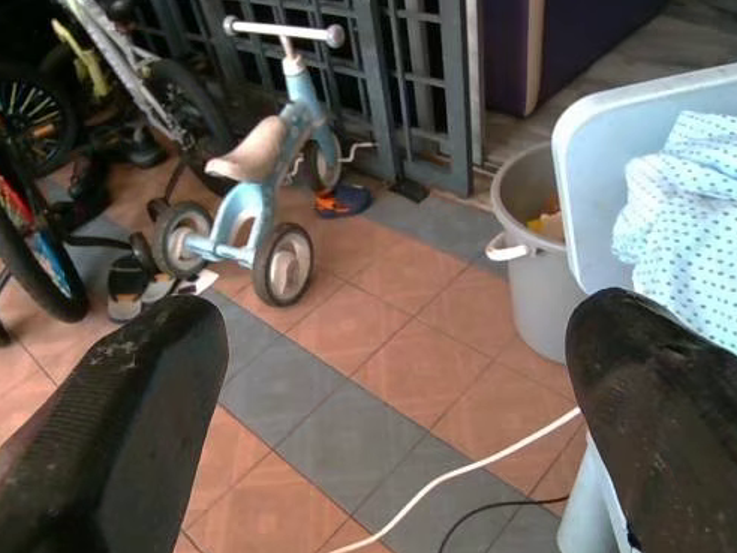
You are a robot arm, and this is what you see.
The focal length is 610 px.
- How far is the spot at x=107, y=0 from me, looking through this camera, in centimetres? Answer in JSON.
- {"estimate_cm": 141.0}
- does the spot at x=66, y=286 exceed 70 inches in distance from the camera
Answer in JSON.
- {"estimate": false}
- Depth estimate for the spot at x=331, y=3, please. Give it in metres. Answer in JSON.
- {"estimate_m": 1.308}
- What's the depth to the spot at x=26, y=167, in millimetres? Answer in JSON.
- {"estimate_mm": 1274}
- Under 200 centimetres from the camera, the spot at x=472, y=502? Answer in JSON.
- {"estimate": true}
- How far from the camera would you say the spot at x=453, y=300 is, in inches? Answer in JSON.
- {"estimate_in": 46.5}
